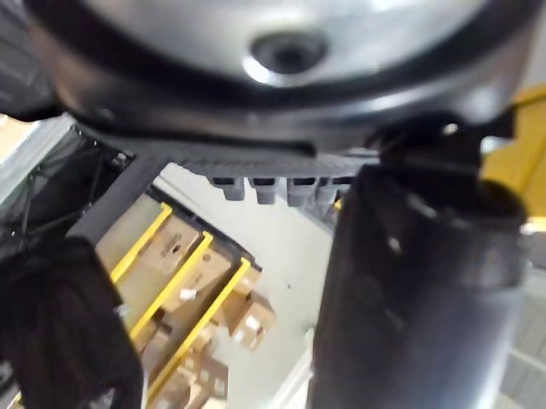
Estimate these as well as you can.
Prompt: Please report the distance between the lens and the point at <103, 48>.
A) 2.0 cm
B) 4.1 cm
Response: B)

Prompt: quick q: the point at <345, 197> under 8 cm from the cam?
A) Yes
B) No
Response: A)

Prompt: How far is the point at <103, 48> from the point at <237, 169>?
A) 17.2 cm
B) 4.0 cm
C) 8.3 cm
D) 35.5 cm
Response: B)

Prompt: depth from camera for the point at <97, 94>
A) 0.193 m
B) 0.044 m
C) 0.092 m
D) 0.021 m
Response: B)

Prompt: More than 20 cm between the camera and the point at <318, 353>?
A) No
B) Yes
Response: A)

